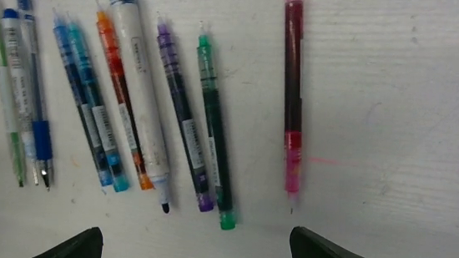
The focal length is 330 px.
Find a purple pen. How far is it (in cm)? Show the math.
Pixel: (167, 46)
Edge pixels: (159, 16), (208, 210)
Span in the image = √((208 − 159)² + (210 − 16)²) = 200 px
Actual span ≈ 12.0 cm
Distance = focal length × actual span ÷ span in the image = 330 × 12.0 ÷ 200 = 19.8 cm
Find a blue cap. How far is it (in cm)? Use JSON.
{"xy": [9, 13], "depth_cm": 22.2}
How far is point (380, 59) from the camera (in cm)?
16.1
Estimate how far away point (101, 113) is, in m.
0.218
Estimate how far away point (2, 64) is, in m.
0.237
